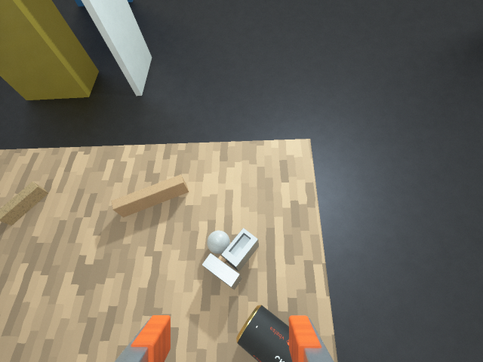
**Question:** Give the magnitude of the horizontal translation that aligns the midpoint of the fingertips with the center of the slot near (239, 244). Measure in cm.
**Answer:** 13 centimetres

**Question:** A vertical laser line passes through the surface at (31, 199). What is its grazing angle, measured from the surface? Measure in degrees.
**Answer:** 0 degrees

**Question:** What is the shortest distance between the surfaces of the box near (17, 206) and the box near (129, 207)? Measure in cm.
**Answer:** 19 centimetres

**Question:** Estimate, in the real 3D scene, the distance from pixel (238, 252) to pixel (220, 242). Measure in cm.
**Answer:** 4 centimetres

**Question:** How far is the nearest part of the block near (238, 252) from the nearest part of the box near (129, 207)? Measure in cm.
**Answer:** 16 centimetres

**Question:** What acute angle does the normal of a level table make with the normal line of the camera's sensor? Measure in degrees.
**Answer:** 28 degrees

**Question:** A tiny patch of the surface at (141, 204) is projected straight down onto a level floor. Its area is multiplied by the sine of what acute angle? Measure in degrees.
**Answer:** 0 degrees

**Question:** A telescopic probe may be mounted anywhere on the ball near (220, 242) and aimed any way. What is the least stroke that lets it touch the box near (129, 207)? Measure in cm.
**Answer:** 12 centimetres

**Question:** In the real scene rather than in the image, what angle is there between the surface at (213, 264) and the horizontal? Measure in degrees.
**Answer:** 0 degrees

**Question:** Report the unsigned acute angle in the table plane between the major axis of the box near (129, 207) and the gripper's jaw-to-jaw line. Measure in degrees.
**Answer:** 22 degrees

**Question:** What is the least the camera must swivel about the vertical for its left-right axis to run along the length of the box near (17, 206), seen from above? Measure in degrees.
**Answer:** 53 degrees

